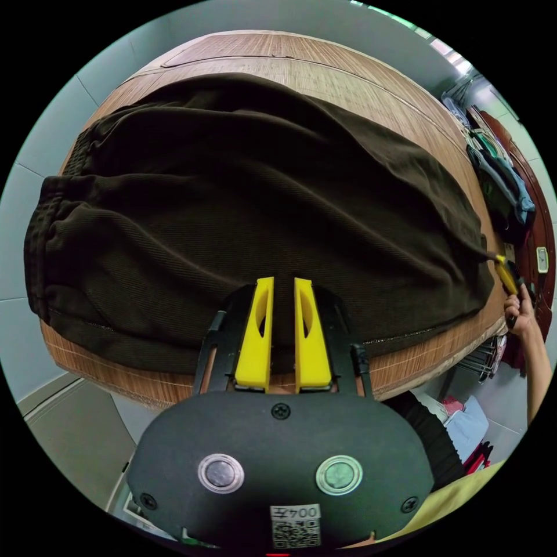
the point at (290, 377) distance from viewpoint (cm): 16
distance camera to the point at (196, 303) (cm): 13
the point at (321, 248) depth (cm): 16
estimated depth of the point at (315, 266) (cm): 16
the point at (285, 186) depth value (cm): 14
